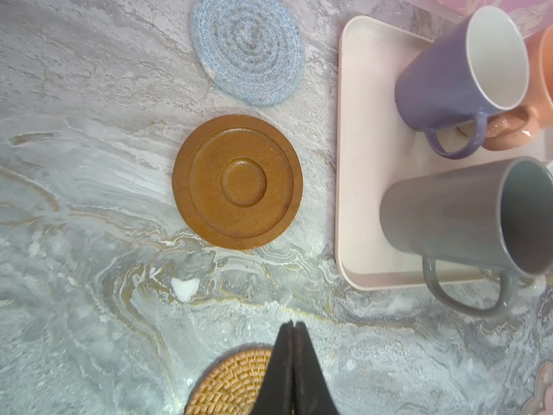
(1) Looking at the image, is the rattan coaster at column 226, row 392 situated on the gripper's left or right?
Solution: Confirmed: left.
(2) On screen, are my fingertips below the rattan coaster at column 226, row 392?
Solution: Nope.
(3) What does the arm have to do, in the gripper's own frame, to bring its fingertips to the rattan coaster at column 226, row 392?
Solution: In the tool frame, the offset from the fingertips to the rattan coaster at column 226, row 392 is 0.054m to the left, 0.133m down and 0.048m forward.
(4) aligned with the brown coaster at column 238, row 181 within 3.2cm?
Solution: Nope.
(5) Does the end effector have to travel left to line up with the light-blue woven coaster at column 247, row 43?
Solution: Yep.
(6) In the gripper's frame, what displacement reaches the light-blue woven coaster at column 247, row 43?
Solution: Go 0.039m to the left, 0.106m up and 0.194m forward.
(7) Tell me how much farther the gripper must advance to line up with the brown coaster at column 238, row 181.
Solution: Still 0.132m.
